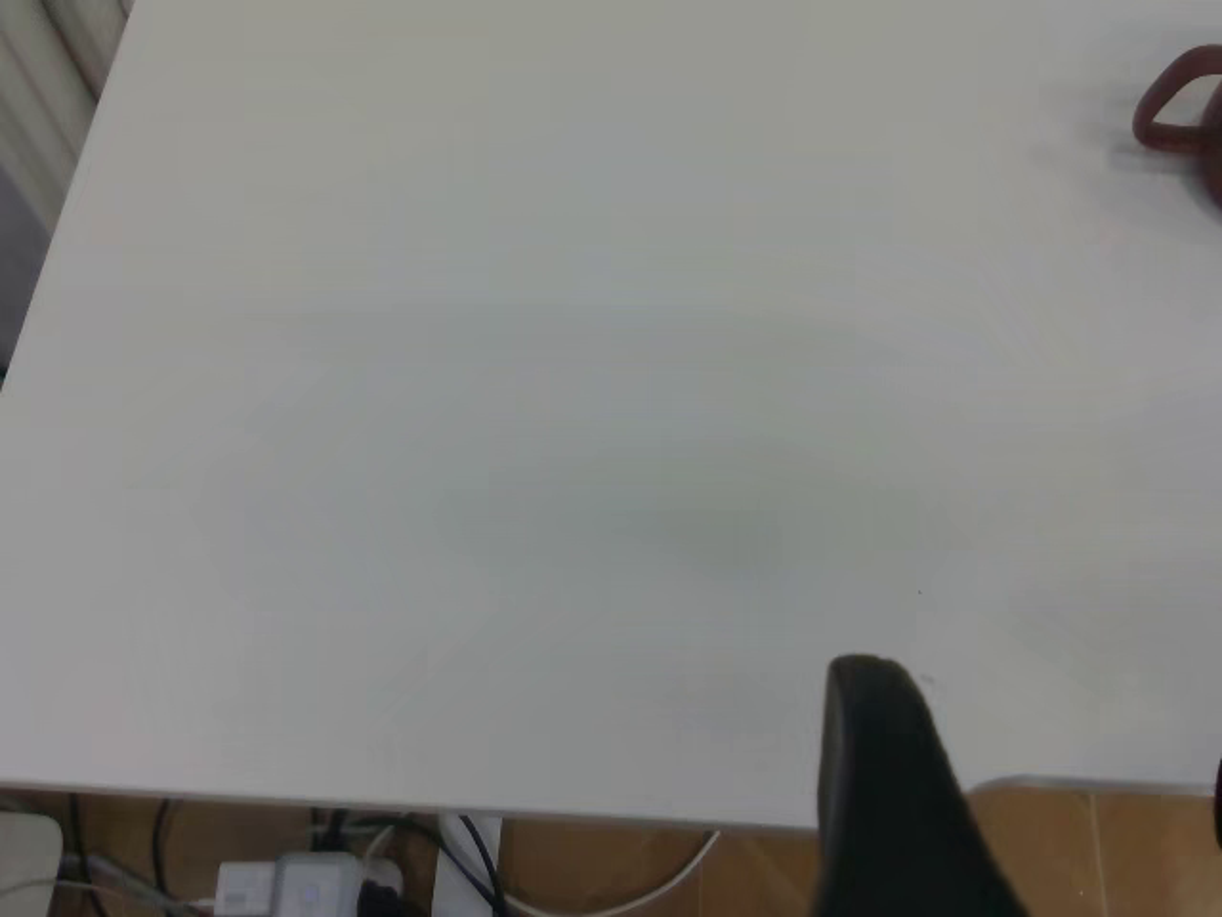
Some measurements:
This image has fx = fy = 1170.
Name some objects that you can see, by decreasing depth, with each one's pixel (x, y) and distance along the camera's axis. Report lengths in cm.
1. black cable: [333, 841], 113.2 cm
2. white curtain: [56, 56], 74.1 cm

